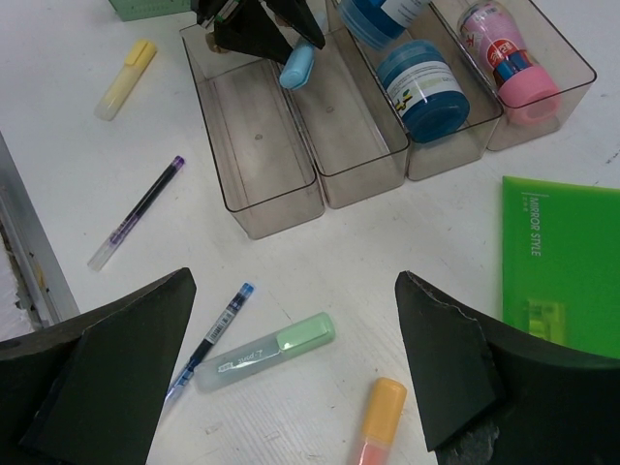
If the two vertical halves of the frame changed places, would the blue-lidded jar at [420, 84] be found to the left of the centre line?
yes

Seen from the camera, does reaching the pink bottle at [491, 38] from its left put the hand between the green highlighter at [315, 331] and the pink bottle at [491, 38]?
yes

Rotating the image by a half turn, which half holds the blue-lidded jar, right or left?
left

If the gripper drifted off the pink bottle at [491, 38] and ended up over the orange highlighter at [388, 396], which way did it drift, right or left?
left

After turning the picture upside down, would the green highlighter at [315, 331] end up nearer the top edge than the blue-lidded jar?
yes

